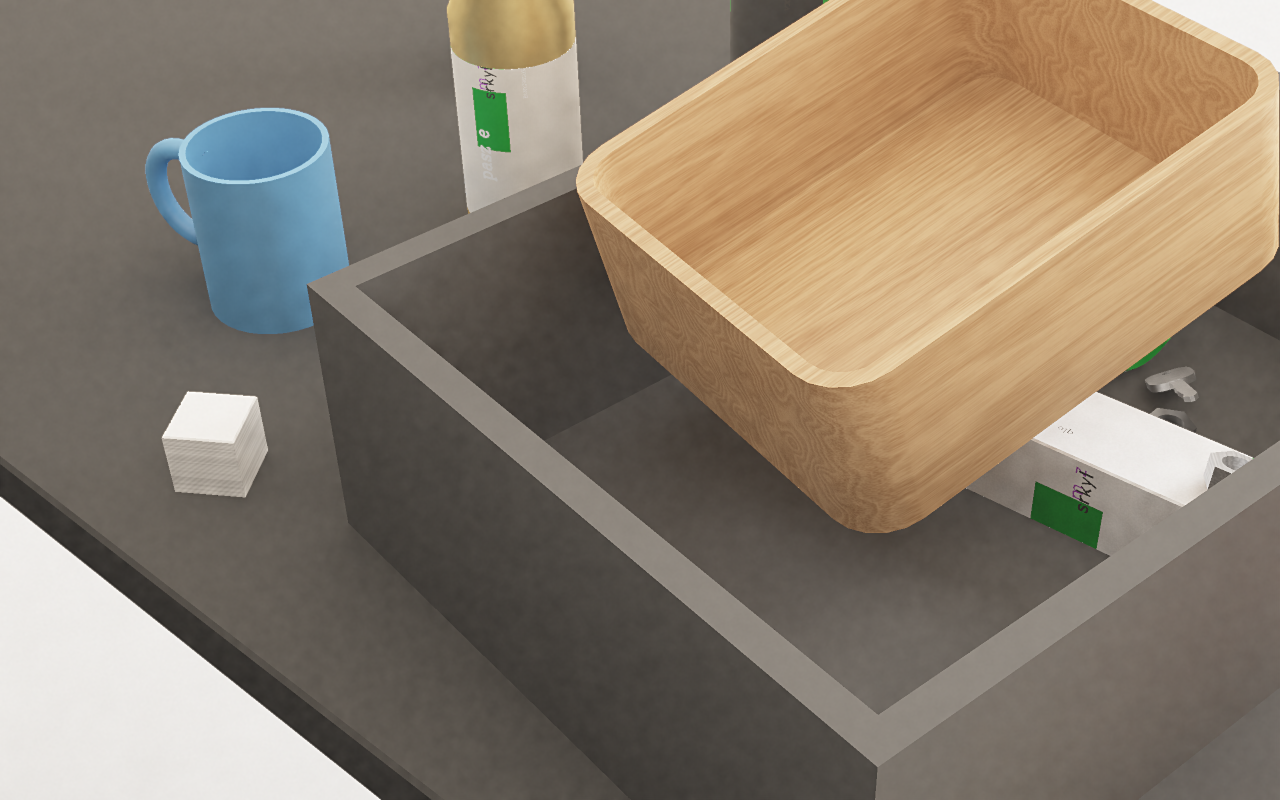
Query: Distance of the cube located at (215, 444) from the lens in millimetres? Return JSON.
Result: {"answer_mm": 743}
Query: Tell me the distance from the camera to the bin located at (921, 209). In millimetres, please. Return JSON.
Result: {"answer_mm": 733}
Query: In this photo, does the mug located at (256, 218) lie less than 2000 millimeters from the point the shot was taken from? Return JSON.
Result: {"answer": true}
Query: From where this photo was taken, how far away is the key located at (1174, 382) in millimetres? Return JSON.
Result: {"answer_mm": 776}
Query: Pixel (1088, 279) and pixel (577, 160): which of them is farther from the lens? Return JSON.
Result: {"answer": "pixel (577, 160)"}
